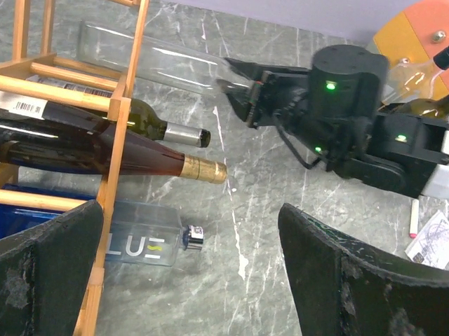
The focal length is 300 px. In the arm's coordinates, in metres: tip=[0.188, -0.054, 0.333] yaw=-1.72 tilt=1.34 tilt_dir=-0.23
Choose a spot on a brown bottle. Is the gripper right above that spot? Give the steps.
Brown bottle: pixel (61, 143)
Spot straight below the gripper: (120, 272)
Offset right in the picture ≈ -0.089 m
Offset up in the picture ≈ 0.106 m
Picture right, in the arm's axes = (cos(yaw), sin(yaw)) = (cos(-1.72), sin(-1.72)) = (-0.149, -0.989)
Picture up, in the arm's axes = (-sin(yaw), cos(yaw)) = (0.989, -0.149)
Move = offset right · picture right + offset up · picture up = -0.089 · (-0.149, -0.989) + 0.106 · (0.989, -0.149) = (0.118, 0.072) m
Target = tip + move = (0.188, -0.054) + (0.118, 0.072) = (0.306, 0.018) m
Distance to move = √(0.118² + 0.072²) = 0.138 m
Lined up (within 0.02 m)? 0.138 ≥ 0.02, so no
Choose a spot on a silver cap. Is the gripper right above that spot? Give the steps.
Silver cap: pixel (193, 234)
Spot straight below the gripper: (120, 272)
Offset right in the picture ≈ 0.079 m
Offset up in the picture ≈ 0.042 m
Picture right, in the arm's axes = (cos(yaw), sin(yaw)) = (cos(-1.72), sin(-1.72)) = (-0.149, -0.989)
Picture up, in the arm's axes = (-sin(yaw), cos(yaw)) = (0.989, -0.149)
Move = offset right · picture right + offset up · picture up = 0.079 · (-0.149, -0.989) + 0.042 · (0.989, -0.149) = (0.030, -0.084) m
Target = tip + move = (0.188, -0.054) + (0.030, -0.084) = (0.218, -0.138) m
Distance to move = √(0.030² + (-0.084)²) = 0.089 m
Lined up (within 0.02 m)? 0.089 ≥ 0.02, so no
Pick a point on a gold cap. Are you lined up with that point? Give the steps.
Gold cap: pixel (201, 169)
Spot straight below the gripper: (120, 272)
Offset right in the picture ≈ 0.070 m
Offset up in the picture ≈ 0.111 m
Picture right, in the arm's axes = (cos(yaw), sin(yaw)) = (cos(-1.72), sin(-1.72)) = (-0.149, -0.989)
Picture up, in the arm's axes = (-sin(yaw), cos(yaw)) = (0.989, -0.149)
Move = offset right · picture right + offset up · picture up = 0.070 · (-0.149, -0.989) + 0.111 · (0.989, -0.149) = (0.099, -0.086) m
Target = tip + move = (0.188, -0.054) + (0.099, -0.086) = (0.287, -0.140) m
Distance to move = √(0.099² + (-0.086)²) = 0.131 m
Lined up (within 0.02 m)? 0.131 ≥ 0.02, so no
